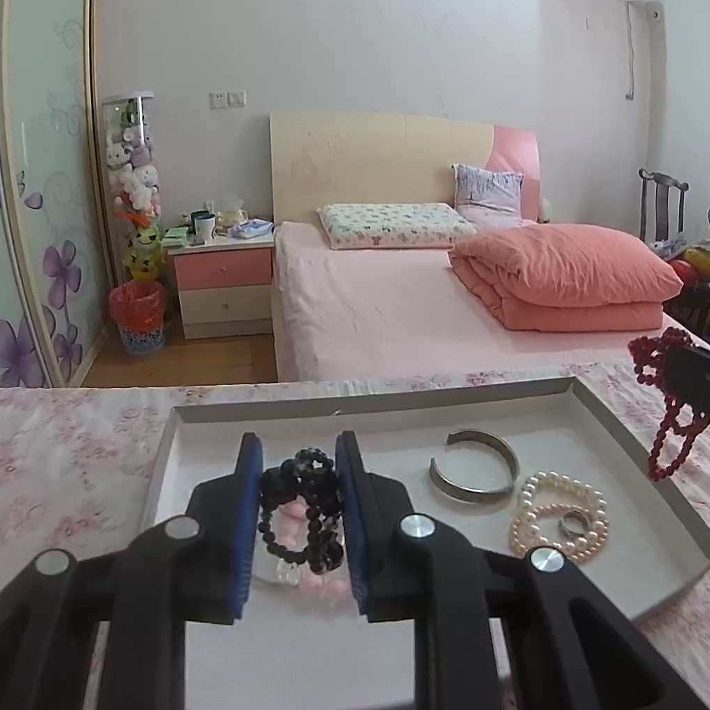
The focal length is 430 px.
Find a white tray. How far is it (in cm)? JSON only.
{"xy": [291, 660], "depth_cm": 16.2}
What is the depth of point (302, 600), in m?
0.192
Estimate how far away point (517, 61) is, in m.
1.803
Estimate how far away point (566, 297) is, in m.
1.011
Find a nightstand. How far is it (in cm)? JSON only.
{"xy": [225, 277], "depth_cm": 187.7}
